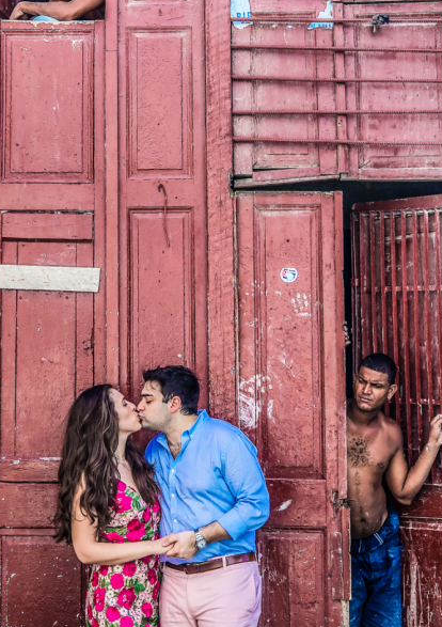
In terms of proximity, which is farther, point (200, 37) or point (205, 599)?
point (200, 37)

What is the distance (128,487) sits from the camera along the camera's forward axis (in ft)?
10.4

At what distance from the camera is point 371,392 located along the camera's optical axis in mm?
3954

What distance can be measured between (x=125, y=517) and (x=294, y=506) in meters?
0.95

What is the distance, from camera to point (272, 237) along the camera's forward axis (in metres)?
3.87

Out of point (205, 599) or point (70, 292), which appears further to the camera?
point (70, 292)

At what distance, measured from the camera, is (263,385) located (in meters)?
3.79

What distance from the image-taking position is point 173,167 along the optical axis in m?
3.89

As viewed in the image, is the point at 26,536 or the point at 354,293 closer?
the point at 26,536

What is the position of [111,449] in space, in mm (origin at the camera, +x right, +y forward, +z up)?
(-456, 3190, -565)

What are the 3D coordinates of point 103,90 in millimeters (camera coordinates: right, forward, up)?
(-595, 3919, 1123)

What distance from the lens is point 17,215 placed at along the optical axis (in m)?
3.85

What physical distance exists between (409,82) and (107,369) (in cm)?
211

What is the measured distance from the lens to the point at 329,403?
12.3 ft

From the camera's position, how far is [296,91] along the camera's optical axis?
3969 millimetres

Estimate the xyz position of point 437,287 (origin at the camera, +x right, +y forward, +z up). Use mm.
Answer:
(1116, 4005, 131)

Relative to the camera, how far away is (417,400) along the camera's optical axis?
406cm

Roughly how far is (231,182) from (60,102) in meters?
0.95

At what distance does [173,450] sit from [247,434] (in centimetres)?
50

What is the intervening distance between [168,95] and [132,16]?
17.3 inches

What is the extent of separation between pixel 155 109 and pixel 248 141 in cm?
49
